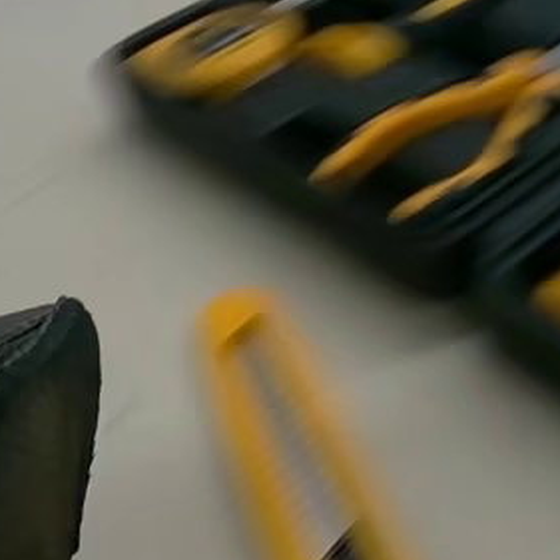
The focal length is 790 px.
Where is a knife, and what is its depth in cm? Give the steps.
Location: (325, 517)
Edge pixels: (255, 541), (390, 505)
Apparent size = sqrt((390 - 255)^2 + (541 - 505)^2) = 140 px
Real size ≈ 3.6 cm
Distance from the camera = focal length * real size / apparent size = 790 * 3.6 / 140 = 20.3 cm
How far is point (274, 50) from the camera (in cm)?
31.2
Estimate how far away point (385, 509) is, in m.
0.207
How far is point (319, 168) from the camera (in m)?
0.264
